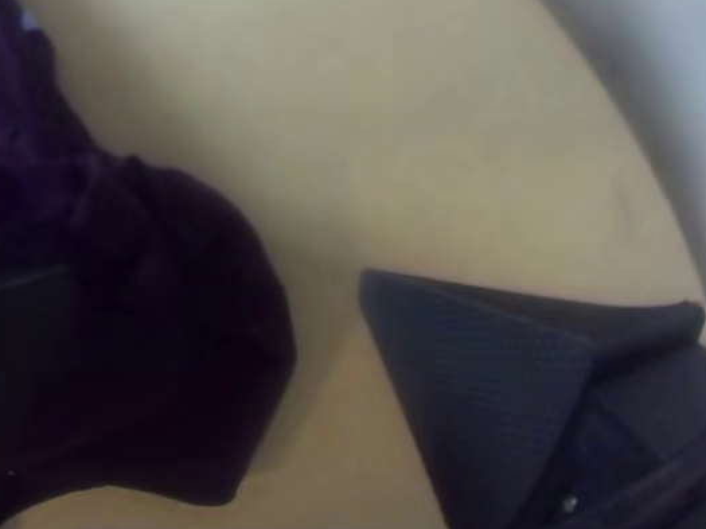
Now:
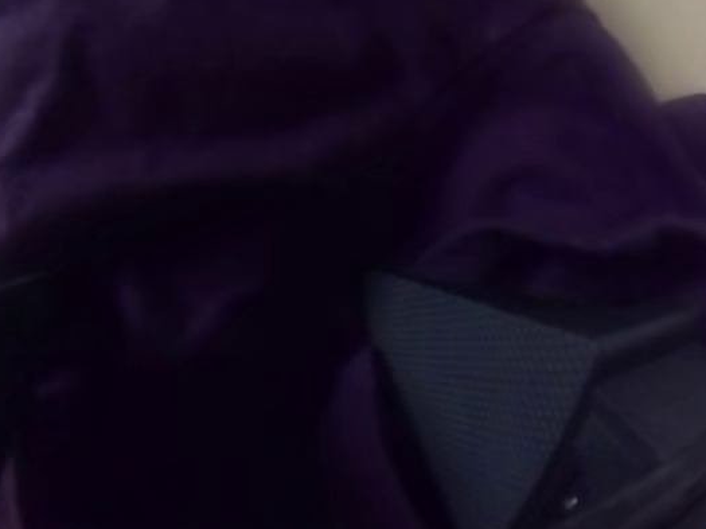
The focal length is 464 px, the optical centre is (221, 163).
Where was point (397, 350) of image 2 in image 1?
on the gripper
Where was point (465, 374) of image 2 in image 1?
on the gripper
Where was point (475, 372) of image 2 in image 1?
on the gripper
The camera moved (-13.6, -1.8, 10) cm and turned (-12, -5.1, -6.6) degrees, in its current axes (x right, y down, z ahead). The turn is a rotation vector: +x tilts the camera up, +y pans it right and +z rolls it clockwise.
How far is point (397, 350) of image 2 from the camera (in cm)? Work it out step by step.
Match in image 1: it moves with the camera, so can't triangulate
Depth by eye ~ 8.8 cm
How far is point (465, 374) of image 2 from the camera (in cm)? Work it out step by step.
Match in image 1: it moves with the camera, so can't triangulate
Depth by eye ~ 6.4 cm
